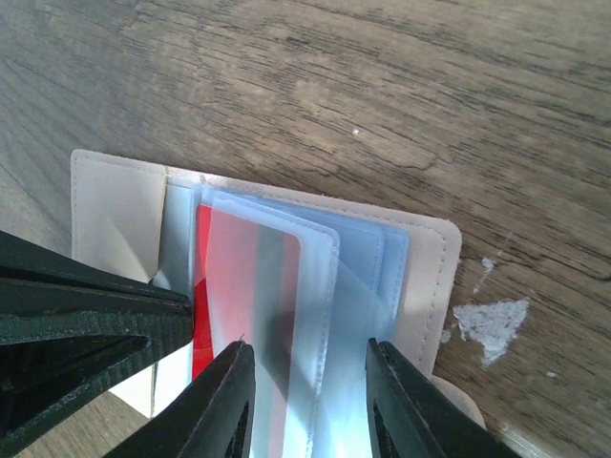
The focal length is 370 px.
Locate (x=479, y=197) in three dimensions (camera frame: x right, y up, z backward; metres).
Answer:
(0.042, 0.007, -0.088)

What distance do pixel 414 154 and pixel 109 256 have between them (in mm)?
136

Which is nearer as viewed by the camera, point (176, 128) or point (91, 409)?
point (176, 128)

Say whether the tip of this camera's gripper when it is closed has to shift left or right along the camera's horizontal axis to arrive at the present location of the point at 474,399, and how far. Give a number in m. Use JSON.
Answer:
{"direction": "right", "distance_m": 0.042}

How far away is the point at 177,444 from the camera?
0.051 meters

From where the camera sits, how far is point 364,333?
0.103 meters

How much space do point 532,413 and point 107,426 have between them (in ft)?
0.617

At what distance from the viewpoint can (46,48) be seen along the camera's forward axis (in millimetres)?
173

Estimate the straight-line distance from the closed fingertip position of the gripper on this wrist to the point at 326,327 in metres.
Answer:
0.010

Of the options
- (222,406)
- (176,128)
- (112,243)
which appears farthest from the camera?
(112,243)

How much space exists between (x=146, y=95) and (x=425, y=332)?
5.09 inches

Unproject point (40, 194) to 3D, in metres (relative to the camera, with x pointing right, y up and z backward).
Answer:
(-0.136, 0.018, -0.190)

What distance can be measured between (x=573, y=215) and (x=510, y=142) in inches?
0.81

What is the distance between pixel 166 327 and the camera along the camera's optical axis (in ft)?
0.409

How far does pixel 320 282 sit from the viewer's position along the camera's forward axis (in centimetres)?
9.7

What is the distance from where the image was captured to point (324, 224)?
0.341 feet

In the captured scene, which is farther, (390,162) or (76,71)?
(76,71)

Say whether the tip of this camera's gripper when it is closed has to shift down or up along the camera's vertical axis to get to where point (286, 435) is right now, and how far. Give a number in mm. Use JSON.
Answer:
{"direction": "down", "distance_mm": 30}

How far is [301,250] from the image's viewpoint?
9.9 centimetres

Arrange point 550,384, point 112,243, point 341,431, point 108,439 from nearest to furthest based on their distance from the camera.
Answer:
point 550,384 → point 341,431 → point 112,243 → point 108,439

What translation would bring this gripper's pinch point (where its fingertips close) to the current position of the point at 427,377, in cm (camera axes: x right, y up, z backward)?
(3.2, -0.5, -0.4)

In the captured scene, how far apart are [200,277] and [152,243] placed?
1.24 inches

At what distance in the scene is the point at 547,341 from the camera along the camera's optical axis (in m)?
0.085

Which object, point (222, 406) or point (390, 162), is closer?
point (222, 406)

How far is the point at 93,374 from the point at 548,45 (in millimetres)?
154

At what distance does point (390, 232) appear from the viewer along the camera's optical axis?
9.9 centimetres

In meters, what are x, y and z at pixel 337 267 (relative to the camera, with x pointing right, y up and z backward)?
(0.009, -0.011, -0.103)
